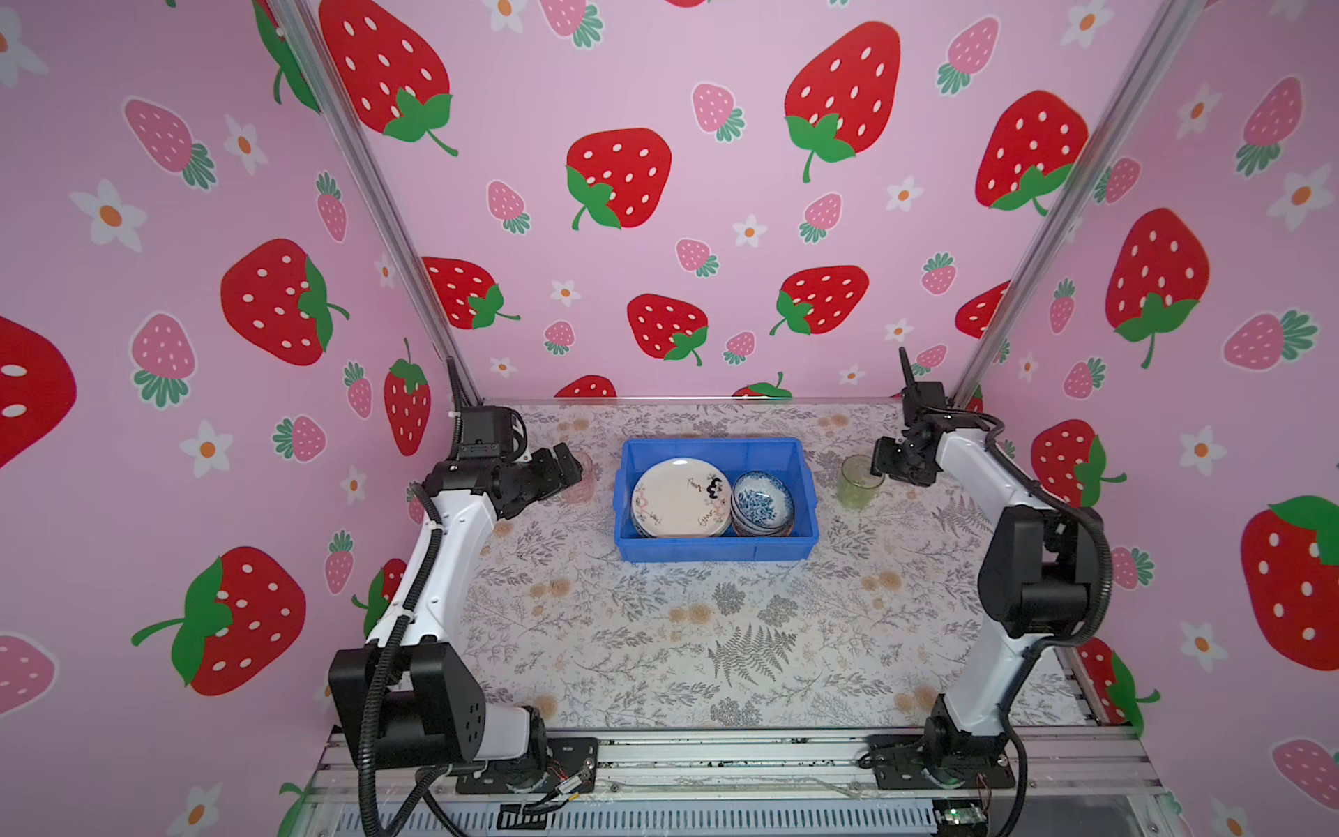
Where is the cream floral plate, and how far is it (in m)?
(674, 498), 1.022 m
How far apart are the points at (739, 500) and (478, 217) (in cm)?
70.8
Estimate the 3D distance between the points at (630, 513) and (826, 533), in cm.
39.0
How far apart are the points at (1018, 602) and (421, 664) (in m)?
0.56
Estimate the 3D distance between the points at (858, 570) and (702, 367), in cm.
56.9
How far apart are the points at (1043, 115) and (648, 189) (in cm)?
64.7
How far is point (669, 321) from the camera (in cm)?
111.0
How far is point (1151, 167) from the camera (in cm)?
77.1
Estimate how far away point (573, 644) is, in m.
0.88
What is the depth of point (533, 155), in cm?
85.2
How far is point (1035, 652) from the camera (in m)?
0.56
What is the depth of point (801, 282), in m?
1.05
